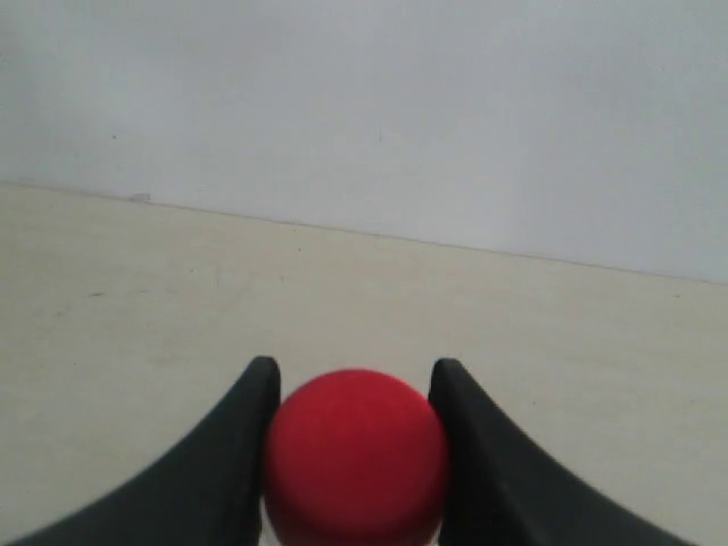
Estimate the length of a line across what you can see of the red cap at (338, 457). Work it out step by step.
Real span ~ 3.1 cm
Edge pixels: (264, 457), (448, 457)
Apparent span = 448 - 264 = 184 px
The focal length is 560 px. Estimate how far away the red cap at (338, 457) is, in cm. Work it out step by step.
Distance = focal length * real span / apparent span = 560 * 3.1 / 184 = 9.4 cm
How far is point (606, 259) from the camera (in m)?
0.49
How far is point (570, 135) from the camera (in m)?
0.41
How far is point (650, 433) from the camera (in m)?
0.38
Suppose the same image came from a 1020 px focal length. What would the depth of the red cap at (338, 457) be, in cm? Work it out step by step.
Distance = focal length * real span / apparent span = 1020 * 3.1 / 184 = 17.2 cm
